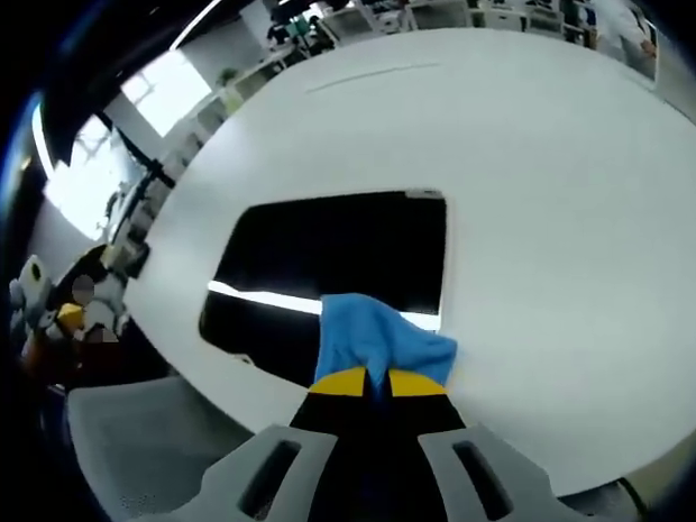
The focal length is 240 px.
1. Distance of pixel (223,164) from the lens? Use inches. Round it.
16 in
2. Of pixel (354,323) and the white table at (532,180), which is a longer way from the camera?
The white table at (532,180)
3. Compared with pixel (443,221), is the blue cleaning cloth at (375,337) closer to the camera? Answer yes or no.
Yes
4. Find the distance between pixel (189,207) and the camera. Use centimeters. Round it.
40 cm
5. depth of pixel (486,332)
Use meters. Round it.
0.12 m
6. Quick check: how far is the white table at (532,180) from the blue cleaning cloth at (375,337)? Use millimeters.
178 mm
